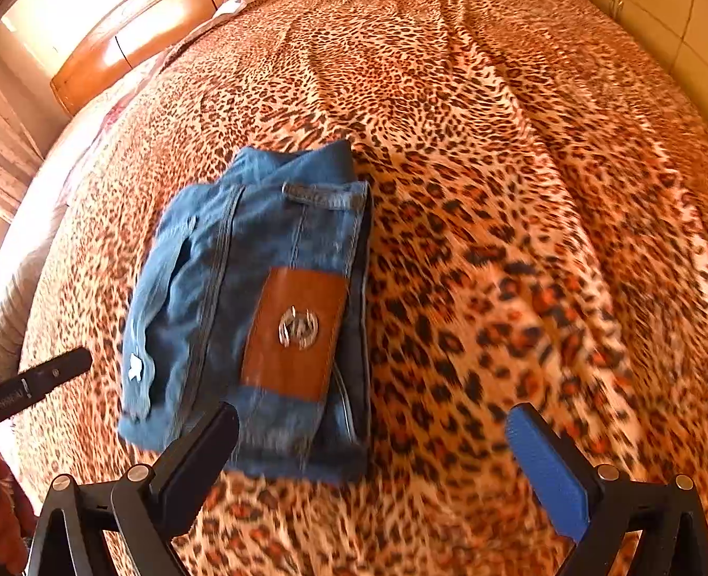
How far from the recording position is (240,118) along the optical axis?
1.153 feet

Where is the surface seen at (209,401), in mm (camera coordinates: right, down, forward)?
(-88, 67, 171)

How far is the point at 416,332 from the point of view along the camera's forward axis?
0.21m

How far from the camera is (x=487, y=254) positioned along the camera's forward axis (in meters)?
0.21

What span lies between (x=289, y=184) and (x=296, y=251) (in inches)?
2.05

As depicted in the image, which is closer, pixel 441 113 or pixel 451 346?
pixel 451 346

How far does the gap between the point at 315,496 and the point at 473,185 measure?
0.26m

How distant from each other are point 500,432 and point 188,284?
225mm

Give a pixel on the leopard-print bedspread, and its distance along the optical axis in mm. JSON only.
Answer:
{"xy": [544, 211], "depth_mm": 216}

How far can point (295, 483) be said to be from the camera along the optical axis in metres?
0.18

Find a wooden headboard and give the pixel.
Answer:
(142, 39)

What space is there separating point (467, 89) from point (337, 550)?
17.26 inches

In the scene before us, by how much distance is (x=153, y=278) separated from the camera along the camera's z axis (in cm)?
21.2

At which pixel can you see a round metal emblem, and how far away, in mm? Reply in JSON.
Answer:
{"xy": [298, 328], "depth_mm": 186}

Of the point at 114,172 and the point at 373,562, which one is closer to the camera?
the point at 373,562

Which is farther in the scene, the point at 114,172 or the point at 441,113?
the point at 114,172

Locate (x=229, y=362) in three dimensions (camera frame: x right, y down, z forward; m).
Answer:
(-0.076, 0.044, 0.182)

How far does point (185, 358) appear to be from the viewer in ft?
0.59

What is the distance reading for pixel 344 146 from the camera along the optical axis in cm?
24.4

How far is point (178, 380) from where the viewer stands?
17.6cm

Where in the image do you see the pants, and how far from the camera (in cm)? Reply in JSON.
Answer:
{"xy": [253, 311], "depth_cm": 19.3}
